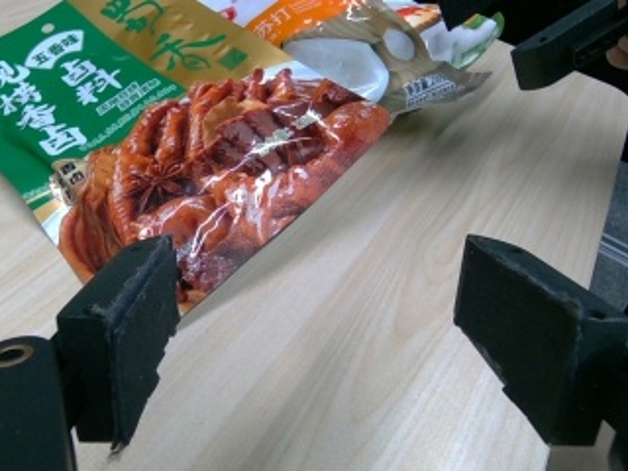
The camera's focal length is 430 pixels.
- For this image, determine the depth of the spot at pixel (487, 130). Tell me briefly.
- It's about 31.3 centimetres away.
- Which is nearer in depth, the spot at pixel (430, 417) or the spot at pixel (627, 181)? Tell me briefly.
- The spot at pixel (430, 417) is closest.
- Work out whether the spot at pixel (44, 173) or the spot at pixel (32, 366) is the more distant one. Tell me briefly.
- I think the spot at pixel (44, 173).
